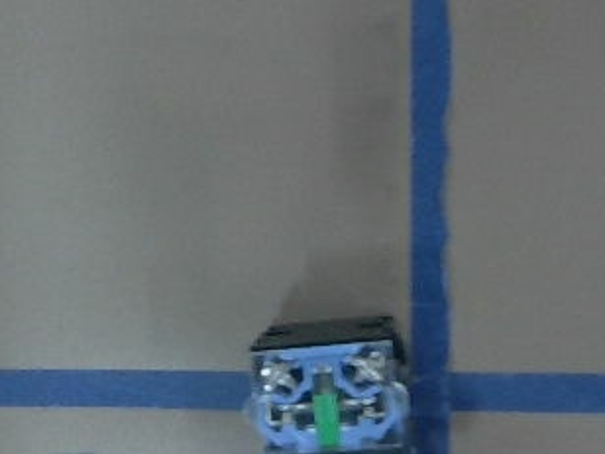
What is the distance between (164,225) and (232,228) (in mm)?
18

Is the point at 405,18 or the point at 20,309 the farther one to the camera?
the point at 20,309

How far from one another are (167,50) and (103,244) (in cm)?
5.3

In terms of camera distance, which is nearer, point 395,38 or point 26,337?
point 395,38

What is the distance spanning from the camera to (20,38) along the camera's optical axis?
231mm

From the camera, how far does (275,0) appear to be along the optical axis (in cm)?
22.3

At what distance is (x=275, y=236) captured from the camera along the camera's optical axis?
9.08 inches

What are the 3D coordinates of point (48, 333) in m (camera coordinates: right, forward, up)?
(-0.066, 0.240, -0.027)

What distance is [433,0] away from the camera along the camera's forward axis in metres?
0.218

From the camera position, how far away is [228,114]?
22.8 centimetres

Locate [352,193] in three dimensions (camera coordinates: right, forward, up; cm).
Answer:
(1.2, 22.7, 0.8)

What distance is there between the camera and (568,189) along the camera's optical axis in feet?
0.725

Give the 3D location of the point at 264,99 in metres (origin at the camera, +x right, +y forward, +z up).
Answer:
(-0.010, 0.226, 0.032)

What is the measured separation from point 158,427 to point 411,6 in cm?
12.5

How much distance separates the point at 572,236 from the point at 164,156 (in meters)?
0.103

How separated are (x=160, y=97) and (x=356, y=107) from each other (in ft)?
0.163

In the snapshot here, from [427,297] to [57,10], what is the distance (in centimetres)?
11.8

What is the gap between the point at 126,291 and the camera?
0.776 ft

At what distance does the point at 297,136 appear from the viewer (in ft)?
0.743

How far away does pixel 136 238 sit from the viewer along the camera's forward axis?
23.4cm
